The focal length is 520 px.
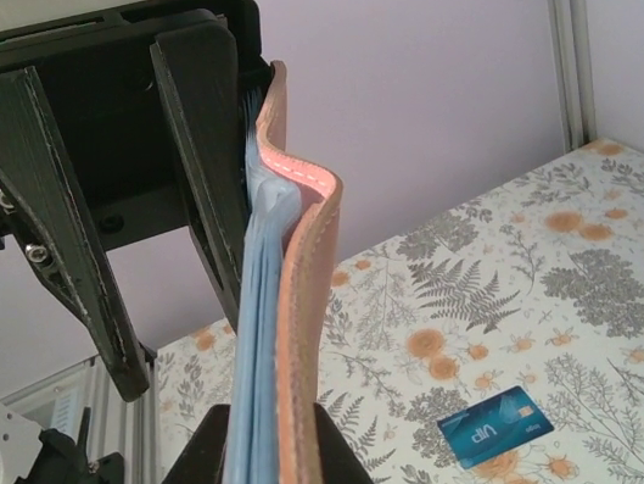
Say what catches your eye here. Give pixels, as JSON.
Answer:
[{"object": "tan-brown card holder", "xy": [297, 313]}]

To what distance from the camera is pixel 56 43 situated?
0.408 feet

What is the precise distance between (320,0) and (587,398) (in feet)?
1.65

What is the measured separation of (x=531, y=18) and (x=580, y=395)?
48.3 cm

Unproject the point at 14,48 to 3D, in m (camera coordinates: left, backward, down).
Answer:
(0.077, -0.123, -0.049)

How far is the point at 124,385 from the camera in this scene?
0.10 metres

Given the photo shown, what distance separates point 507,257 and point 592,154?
0.739 ft

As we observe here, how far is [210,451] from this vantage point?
7.1 cm

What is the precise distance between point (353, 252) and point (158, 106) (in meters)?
0.67

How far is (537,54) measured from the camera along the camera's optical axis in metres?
0.74

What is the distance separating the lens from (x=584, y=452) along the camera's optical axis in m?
0.45

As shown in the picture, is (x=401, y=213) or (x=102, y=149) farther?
(x=401, y=213)

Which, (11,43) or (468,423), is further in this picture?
(468,423)

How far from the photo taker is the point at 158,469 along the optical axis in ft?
1.87

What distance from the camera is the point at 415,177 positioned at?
77.2cm

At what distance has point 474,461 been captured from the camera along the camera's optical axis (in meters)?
0.47

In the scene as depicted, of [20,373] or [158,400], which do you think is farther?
[20,373]

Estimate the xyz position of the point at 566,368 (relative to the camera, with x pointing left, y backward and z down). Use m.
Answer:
(-0.225, -0.512, 0.118)
